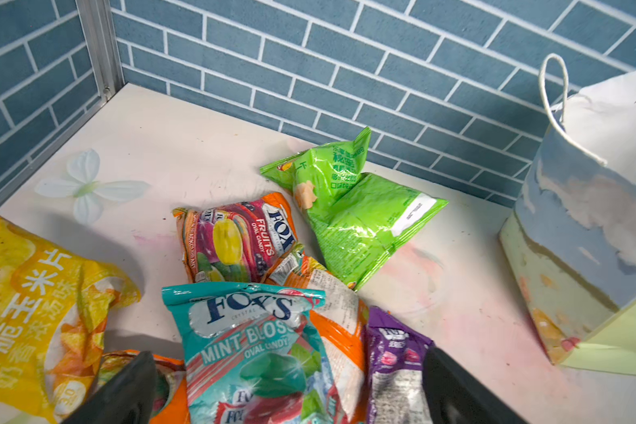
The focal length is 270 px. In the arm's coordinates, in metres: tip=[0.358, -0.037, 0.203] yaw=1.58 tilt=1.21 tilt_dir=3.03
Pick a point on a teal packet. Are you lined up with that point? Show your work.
Teal packet: at (250, 351)
Where the gripper would land if lowered straight down: (233, 404)
Offset right in the image ≈ 0.006 m
Offset up in the image ≈ 0.027 m
Image right, in the arm's axes = (cos(yaw), sin(yaw)) = (cos(1.58), sin(1.58)) = (-0.009, 1.000)
Image up, in the arm's axes = (-sin(yaw), cos(yaw)) = (-1.000, -0.009)
Move = offset right × image right + offset up × image up = 0.006 × (-0.009, 1.000) + 0.027 × (-1.000, -0.009) = (-0.027, 0.006) m
Goal = tip + move = (0.358, -0.037) + (-0.027, 0.006) = (0.331, -0.031) m
Distance to move = √((-0.027)² + 0.006²) = 0.028 m
Lined up (within 0.02 m)? 0.028 ≥ 0.02, so no
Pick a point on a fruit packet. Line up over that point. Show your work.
Fruit packet: at (233, 237)
Where the gripper would land if lowered straight down: (233, 404)
Offset right in the image ≈ -0.016 m
Offset up in the image ≈ 0.137 m
Image right, in the arm's axes = (cos(yaw), sin(yaw)) = (cos(1.58), sin(1.58)) = (-0.009, 1.000)
Image up, in the arm's axes = (-sin(yaw), cos(yaw)) = (-1.000, -0.009)
Move = offset right × image right + offset up × image up = -0.016 × (-0.009, 1.000) + 0.137 × (-1.000, -0.009) = (-0.137, -0.017) m
Goal = tip + move = (0.358, -0.037) + (-0.137, -0.017) = (0.221, -0.054) m
Distance to move = √((-0.137)² + (-0.017)²) = 0.138 m
Lined up already (within 0.02 m)? 0.138 ≥ 0.02, so no
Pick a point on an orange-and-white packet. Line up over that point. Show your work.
Orange-and-white packet: at (338, 309)
Where the gripper would land if lowered straight down: (233, 404)
Offset right in the image ≈ 0.096 m
Offset up in the image ≈ 0.077 m
Image right, in the arm's axes = (cos(yaw), sin(yaw)) = (cos(1.58), sin(1.58)) = (-0.009, 1.000)
Image up, in the arm's axes = (-sin(yaw), cos(yaw)) = (-1.000, -0.009)
Move = offset right × image right + offset up × image up = 0.096 × (-0.009, 1.000) + 0.077 × (-1.000, -0.009) = (-0.078, 0.095) m
Goal = tip + move = (0.358, -0.037) + (-0.078, 0.095) = (0.280, 0.058) m
Distance to move = √((-0.078)² + 0.095²) = 0.123 m
Lined up already (within 0.02 m)? 0.123 ≥ 0.02, so no
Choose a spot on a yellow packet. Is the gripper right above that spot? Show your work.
Yellow packet: at (16, 309)
Where the gripper would land if lowered straight down: (233, 404)
Offset right in the image ≈ -0.150 m
Offset up in the image ≈ 0.042 m
Image right, in the arm's axes = (cos(yaw), sin(yaw)) = (cos(1.58), sin(1.58)) = (-0.009, 1.000)
Image up, in the arm's axes = (-sin(yaw), cos(yaw)) = (-1.000, -0.009)
Move = offset right × image right + offset up × image up = -0.150 × (-0.009, 1.000) + 0.042 × (-1.000, -0.009) = (-0.041, -0.150) m
Goal = tip + move = (0.358, -0.037) + (-0.041, -0.150) = (0.317, -0.187) m
Distance to move = √((-0.041)² + (-0.150)²) = 0.156 m
Lined up (within 0.02 m)? 0.156 ≥ 0.02, so no
